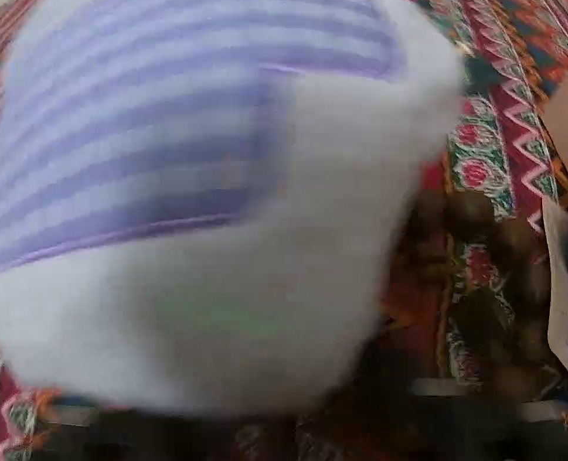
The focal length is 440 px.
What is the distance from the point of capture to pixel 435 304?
5.15 inches

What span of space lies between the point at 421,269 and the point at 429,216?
0.067 feet

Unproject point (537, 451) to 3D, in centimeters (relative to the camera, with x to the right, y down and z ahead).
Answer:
(4.0, 3.5, 5.3)

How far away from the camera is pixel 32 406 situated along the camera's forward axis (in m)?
0.113

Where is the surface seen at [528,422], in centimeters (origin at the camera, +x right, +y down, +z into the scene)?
(4.1, 3.3, 5.9)

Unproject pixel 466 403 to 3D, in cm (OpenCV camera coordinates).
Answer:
(3.2, 3.0, 6.6)

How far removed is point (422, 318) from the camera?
0.129 m

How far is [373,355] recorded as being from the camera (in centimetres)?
9.0

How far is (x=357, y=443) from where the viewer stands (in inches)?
4.19

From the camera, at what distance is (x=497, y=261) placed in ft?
0.445

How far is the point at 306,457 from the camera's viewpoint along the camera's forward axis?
0.346 ft

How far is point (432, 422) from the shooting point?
0.213ft

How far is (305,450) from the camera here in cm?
10.6
